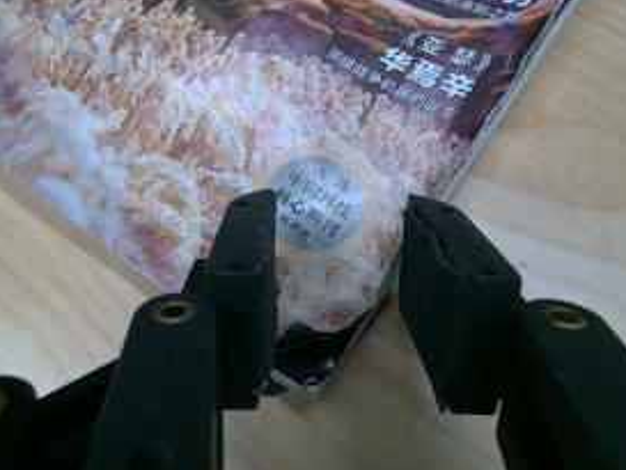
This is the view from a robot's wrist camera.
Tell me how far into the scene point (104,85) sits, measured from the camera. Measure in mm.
120
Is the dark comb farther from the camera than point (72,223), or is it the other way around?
no dark comb in this image
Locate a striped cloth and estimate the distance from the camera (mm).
no striped cloth in this image
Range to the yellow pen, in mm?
not visible
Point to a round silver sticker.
(315,205)
